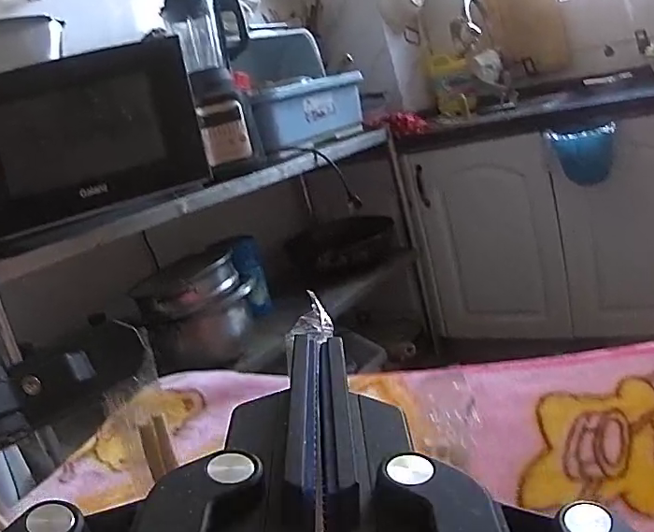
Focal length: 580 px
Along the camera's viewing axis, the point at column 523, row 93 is 5.9 feet out.
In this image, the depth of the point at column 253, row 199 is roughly 5.6 feet.
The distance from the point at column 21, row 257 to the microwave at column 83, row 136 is 0.7 feet.
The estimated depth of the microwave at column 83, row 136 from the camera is 2.8 feet.
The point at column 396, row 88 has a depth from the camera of 6.1 feet.
